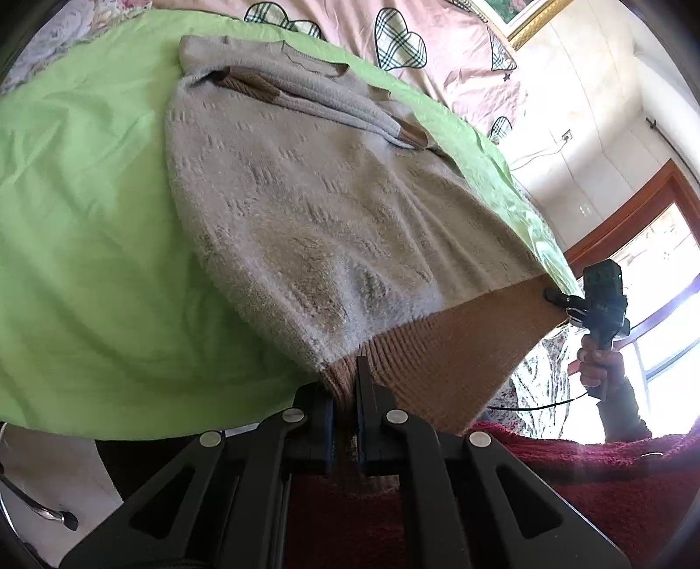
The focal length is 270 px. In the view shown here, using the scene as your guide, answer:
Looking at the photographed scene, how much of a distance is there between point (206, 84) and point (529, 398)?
4.990 ft

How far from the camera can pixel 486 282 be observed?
0.231 metres

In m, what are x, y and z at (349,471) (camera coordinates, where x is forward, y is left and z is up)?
(0.085, -0.002, -0.067)

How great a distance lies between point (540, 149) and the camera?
1.194m

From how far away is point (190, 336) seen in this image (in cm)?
11.2

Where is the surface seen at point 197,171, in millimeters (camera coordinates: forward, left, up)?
(150, 100, 82)

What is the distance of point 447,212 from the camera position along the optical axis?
27.3 centimetres

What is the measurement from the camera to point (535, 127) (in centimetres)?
99.5

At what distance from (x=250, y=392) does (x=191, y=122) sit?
222mm

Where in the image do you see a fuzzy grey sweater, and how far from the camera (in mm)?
(328, 210), 191 mm

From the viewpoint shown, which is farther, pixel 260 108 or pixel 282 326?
pixel 260 108

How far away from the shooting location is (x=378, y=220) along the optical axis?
0.688 feet

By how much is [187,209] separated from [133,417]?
0.377ft

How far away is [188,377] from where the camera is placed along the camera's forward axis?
4.06 inches

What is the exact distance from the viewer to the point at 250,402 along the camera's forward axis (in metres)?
0.110

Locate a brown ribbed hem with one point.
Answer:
(459, 351)

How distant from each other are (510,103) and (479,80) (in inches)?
8.15

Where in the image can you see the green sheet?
[88,219]

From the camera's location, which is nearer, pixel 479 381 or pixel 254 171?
pixel 479 381
